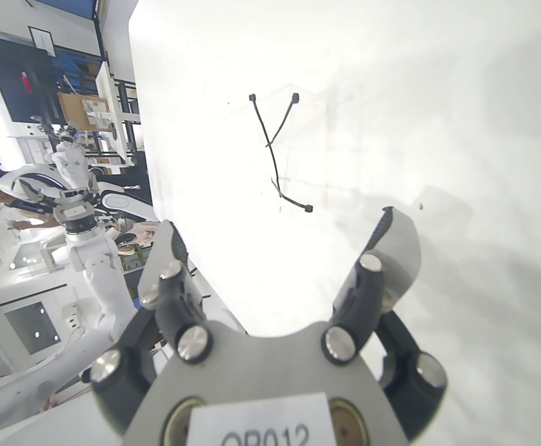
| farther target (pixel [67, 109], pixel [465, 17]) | pixel [67, 109] |
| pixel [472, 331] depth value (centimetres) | 10.7 |
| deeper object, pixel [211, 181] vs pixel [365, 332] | pixel [211, 181] |
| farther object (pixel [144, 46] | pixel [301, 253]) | pixel [144, 46] |
